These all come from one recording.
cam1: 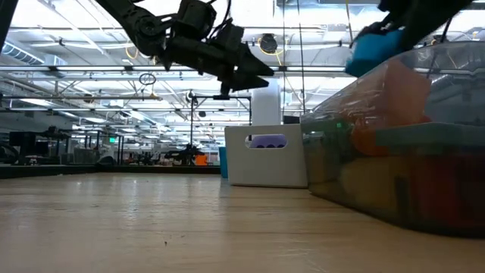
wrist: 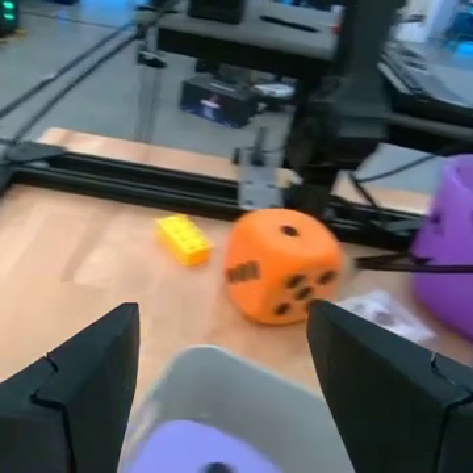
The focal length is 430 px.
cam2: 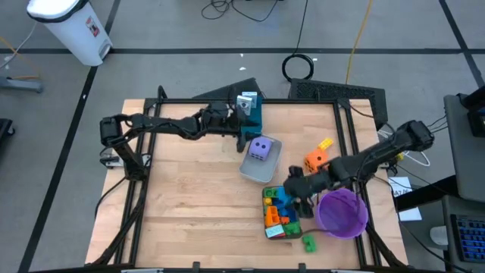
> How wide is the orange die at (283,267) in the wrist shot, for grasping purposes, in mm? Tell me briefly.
Probably around 105 millimetres.
